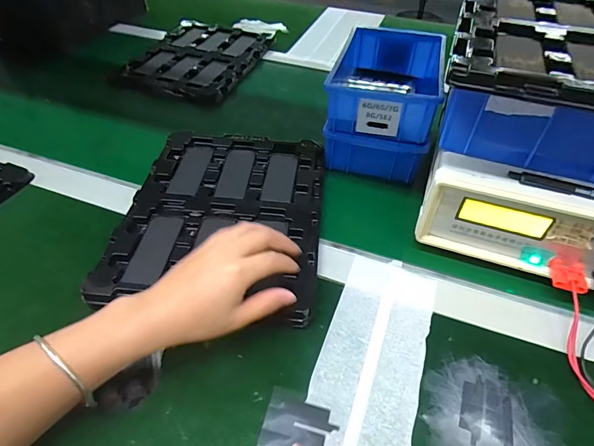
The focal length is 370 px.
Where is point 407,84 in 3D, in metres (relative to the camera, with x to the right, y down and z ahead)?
(0.147, -0.186, 0.500)

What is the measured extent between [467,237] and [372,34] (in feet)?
1.112

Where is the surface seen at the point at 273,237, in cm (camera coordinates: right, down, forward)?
(-2.1, 1.2, 32.6)

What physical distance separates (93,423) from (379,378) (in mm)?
235

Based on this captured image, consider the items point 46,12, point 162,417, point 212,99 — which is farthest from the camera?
point 46,12

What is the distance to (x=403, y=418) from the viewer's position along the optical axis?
0.302m

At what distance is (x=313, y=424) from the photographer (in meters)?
0.298

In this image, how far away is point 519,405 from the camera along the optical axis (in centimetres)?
30.7

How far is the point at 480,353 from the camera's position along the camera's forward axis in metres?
0.338

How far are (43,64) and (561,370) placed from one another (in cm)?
99.3

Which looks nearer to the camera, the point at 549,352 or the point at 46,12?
the point at 549,352

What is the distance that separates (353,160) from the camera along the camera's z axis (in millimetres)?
497

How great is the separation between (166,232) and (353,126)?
0.252 m

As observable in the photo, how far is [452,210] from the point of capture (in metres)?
0.377

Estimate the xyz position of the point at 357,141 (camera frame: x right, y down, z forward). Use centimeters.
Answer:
(7.6, -10.4, 47.3)

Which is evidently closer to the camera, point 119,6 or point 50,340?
point 50,340

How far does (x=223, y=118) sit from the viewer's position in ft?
1.990

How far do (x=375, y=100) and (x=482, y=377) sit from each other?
30.1cm

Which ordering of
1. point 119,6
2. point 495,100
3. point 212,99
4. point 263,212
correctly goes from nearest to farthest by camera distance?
point 495,100 < point 263,212 < point 212,99 < point 119,6

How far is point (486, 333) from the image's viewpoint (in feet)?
1.159

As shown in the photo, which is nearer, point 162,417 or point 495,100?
point 162,417

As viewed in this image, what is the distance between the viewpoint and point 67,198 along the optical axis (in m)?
0.470

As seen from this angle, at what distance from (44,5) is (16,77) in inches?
5.85
